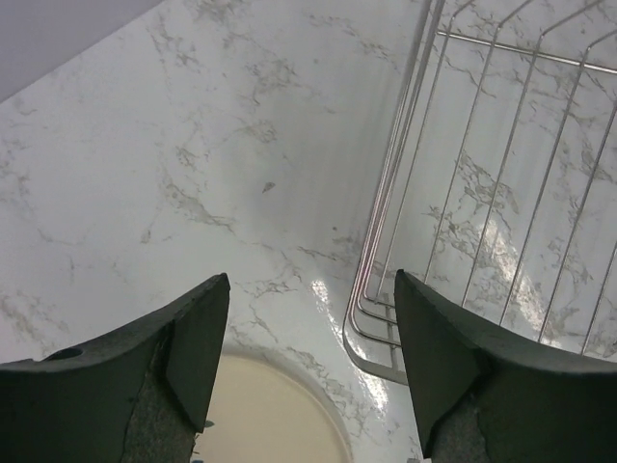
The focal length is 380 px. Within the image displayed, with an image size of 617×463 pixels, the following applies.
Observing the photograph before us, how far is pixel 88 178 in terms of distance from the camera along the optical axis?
0.314m

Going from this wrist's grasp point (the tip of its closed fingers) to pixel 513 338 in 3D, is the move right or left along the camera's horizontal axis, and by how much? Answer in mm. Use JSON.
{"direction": "right", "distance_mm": 45}

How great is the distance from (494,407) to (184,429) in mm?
76

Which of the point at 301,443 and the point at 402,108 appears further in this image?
the point at 301,443

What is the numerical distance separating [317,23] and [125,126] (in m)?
0.175

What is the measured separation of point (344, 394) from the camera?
1.005 feet

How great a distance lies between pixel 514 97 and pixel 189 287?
29.4 cm

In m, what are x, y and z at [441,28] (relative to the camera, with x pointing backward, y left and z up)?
(-0.281, -0.095, 0.154)

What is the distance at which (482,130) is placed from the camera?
284mm

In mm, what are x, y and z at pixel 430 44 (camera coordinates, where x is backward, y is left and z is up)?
(-282, -88, 142)

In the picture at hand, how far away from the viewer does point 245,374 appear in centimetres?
31.3

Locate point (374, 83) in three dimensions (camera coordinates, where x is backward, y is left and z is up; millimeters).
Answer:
(-288, -46, 114)

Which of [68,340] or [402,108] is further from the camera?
[68,340]

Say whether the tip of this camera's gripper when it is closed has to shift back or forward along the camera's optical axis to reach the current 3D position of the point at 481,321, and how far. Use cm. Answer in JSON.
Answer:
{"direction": "back", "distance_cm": 5.7}

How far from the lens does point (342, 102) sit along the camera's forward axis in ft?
0.956

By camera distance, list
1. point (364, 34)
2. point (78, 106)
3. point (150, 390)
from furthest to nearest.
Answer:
point (78, 106) → point (364, 34) → point (150, 390)

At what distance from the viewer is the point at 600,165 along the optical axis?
0.278 metres

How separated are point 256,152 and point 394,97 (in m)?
0.115

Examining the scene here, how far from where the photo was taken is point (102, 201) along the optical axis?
0.314m

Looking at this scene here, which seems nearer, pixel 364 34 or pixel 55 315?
pixel 364 34

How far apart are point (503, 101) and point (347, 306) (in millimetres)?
196

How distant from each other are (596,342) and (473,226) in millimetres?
129

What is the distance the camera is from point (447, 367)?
0.290 feet

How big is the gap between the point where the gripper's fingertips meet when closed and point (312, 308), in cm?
16.0

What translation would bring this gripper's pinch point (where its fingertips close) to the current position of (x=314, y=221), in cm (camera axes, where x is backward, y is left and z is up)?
(-15.0, -0.2, 2.8)

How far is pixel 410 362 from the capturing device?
4.82 inches

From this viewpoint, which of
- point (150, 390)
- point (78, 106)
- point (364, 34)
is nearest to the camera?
point (150, 390)
